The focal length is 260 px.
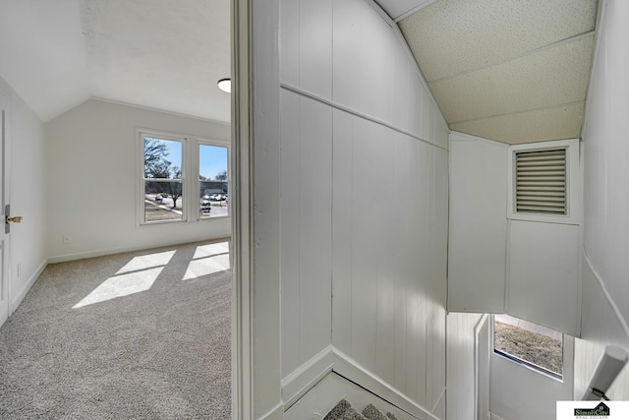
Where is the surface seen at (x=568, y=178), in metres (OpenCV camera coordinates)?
(2.14, -0.26, 2.22)

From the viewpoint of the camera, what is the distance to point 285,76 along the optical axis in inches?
40.1

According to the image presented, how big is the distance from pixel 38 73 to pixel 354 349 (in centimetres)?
350

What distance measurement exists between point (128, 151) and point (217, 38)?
292 centimetres

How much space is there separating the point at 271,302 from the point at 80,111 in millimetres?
4586

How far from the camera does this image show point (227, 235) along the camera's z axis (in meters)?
5.60

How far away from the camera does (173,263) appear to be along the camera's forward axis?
389 centimetres

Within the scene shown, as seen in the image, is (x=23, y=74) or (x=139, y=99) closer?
(x=23, y=74)

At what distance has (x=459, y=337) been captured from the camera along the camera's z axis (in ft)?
9.87

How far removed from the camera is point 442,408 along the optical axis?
2.63 metres

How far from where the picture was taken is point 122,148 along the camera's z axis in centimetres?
416

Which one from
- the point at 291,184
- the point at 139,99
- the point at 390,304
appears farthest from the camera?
the point at 139,99

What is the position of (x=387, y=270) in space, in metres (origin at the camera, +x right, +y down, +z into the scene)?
(0.47, 0.39, 1.67)

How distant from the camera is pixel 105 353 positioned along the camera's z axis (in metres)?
1.85

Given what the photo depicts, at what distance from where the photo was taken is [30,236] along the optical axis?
2941 millimetres

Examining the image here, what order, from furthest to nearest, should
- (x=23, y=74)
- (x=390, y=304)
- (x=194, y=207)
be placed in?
(x=194, y=207), (x=23, y=74), (x=390, y=304)

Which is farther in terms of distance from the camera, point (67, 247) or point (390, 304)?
point (67, 247)

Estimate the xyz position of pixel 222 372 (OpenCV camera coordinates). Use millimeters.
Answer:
(-599, 1058, 1720)

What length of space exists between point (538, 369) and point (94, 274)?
5991 mm

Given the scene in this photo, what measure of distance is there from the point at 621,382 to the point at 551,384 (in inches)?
160

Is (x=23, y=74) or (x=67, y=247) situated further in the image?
(x=67, y=247)

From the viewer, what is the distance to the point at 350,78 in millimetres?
1352

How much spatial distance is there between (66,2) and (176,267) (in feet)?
9.67
